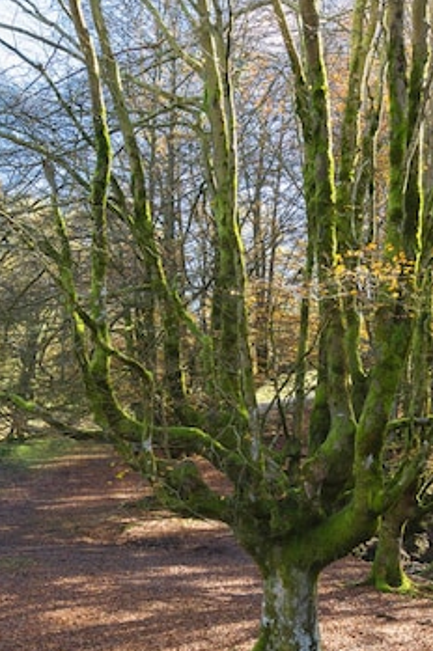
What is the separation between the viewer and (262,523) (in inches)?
319

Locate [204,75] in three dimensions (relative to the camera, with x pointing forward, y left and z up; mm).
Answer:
(7904, 101, 2245)

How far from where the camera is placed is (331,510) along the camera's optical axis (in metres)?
8.22

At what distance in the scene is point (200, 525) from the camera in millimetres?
20599

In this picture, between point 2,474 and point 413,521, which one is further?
point 2,474

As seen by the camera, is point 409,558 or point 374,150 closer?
point 374,150

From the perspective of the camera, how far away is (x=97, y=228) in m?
7.63

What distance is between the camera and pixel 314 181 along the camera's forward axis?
8475mm

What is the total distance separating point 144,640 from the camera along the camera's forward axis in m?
10.3

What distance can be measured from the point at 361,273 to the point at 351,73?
2.68 metres

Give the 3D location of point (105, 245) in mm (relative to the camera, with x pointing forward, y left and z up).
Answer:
(8109, 1018, 736)

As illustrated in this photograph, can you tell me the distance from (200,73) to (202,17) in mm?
1055

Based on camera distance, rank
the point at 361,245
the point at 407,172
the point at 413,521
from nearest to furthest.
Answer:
the point at 407,172 < the point at 361,245 < the point at 413,521

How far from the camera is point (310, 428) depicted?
8747 mm

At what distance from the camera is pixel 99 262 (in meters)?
7.91

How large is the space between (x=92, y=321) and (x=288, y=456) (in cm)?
265

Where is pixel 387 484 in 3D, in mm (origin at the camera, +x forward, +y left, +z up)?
(7606, -1534, -1427)

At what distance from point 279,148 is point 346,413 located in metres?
9.58

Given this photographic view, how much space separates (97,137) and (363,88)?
323 cm

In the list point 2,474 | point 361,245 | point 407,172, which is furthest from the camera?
point 2,474

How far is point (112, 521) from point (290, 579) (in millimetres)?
13260

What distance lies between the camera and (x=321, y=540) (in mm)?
7952

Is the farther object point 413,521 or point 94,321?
point 413,521
